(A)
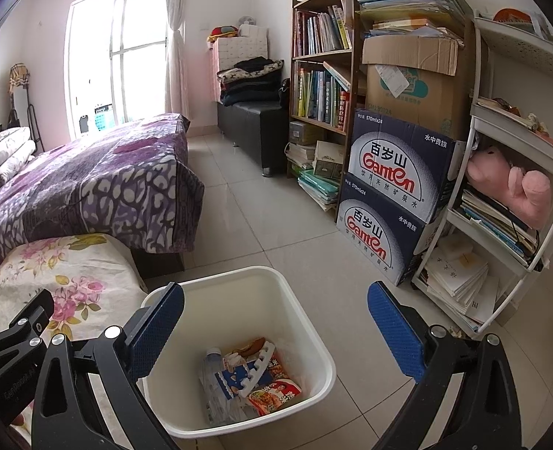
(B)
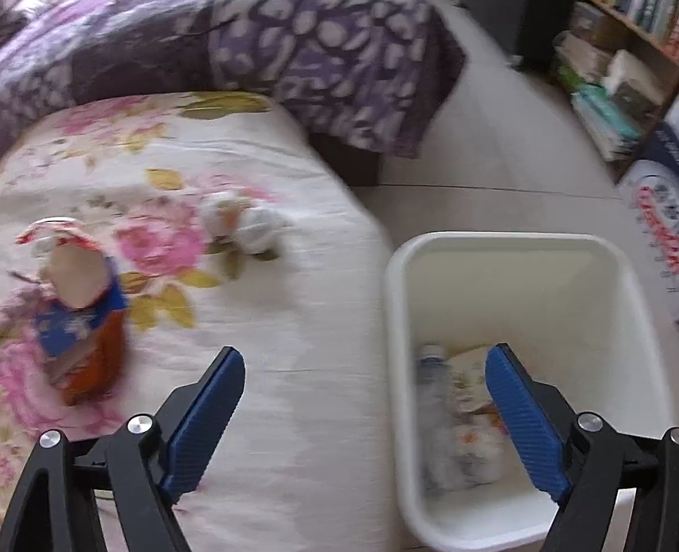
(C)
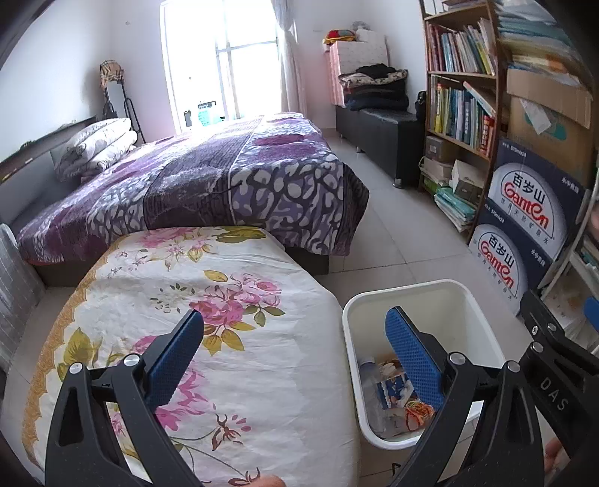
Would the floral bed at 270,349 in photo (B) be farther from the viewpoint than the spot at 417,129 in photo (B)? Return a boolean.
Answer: False
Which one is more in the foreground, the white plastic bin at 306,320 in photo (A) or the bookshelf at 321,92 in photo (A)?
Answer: The white plastic bin
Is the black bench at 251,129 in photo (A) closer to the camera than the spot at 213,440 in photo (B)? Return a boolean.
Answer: False
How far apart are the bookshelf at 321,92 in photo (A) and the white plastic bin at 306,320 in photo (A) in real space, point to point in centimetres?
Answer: About 93.1 cm
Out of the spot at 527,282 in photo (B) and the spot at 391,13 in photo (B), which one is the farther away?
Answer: The spot at 391,13 in photo (B)
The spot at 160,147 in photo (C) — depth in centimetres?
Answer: About 124.9 cm
